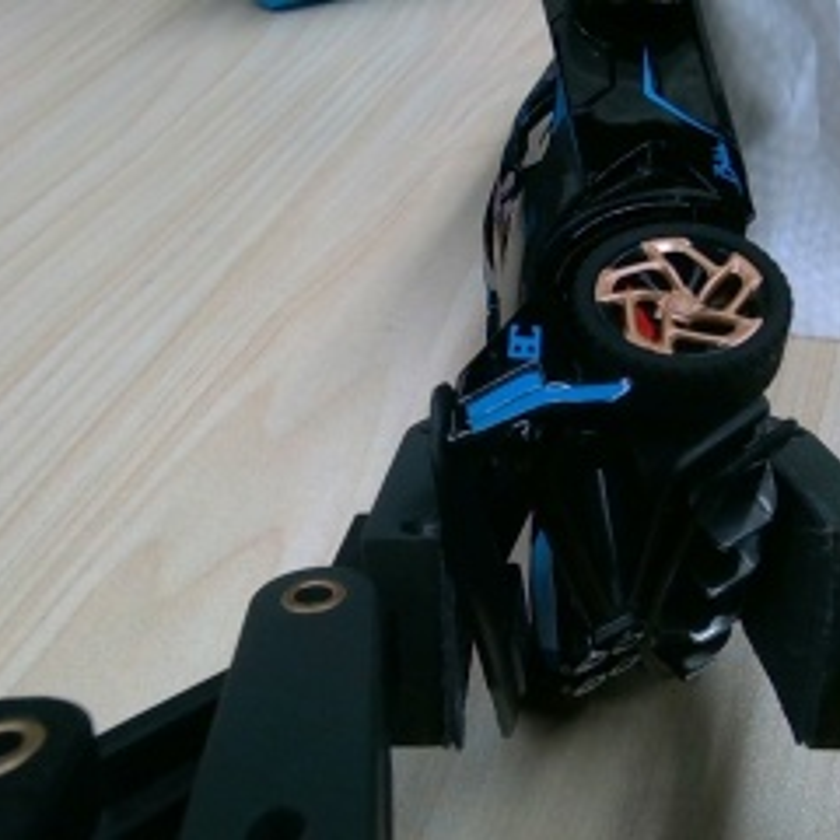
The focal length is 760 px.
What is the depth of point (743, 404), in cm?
7.7
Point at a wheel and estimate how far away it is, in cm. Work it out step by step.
Location: (680, 299)
Edges: (575, 322), (789, 322)
Apparent size = 789 - 575 = 214 px
Physical size ≈ 2.1 cm
Depth = focal length * physical size / apparent size = 760 * 2.1 / 214 = 7.5 cm
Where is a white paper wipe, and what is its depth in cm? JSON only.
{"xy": [775, 47], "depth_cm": 10.6}
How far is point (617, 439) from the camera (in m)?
0.078
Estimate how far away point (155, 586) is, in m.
0.136
